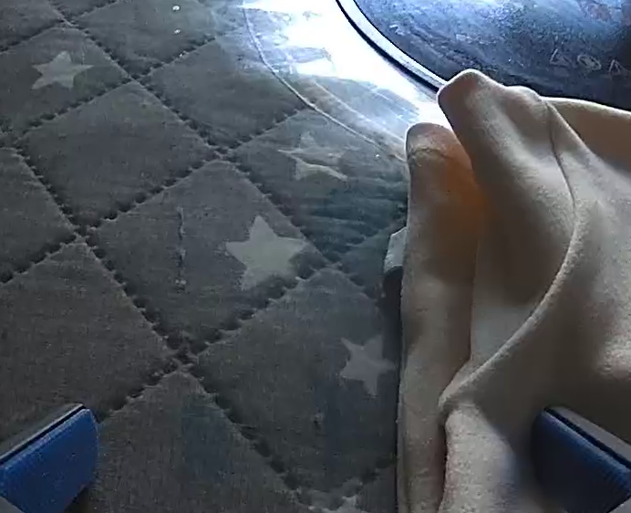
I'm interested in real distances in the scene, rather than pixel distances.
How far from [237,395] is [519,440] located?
0.070m

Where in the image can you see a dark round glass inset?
(541, 17)

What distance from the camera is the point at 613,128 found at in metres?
0.201

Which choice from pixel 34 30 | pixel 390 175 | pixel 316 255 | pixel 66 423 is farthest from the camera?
pixel 34 30

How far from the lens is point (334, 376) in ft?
0.573

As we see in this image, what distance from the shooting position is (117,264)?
0.624ft

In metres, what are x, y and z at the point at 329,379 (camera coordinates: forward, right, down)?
(0.174, 0.004, 0.032)

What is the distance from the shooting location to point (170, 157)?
21.9 centimetres

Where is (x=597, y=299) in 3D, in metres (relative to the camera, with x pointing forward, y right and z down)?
(0.157, 0.070, 0.011)

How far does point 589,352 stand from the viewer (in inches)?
5.99

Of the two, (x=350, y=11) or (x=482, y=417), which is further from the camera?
(x=350, y=11)

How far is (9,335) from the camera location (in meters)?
0.172

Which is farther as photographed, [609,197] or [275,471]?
[609,197]

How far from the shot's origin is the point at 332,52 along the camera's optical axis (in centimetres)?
26.6

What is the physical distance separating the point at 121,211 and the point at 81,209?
0.043 ft

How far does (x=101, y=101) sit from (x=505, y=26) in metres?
0.187

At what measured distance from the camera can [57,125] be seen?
0.224 m

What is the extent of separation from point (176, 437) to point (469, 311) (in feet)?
0.265
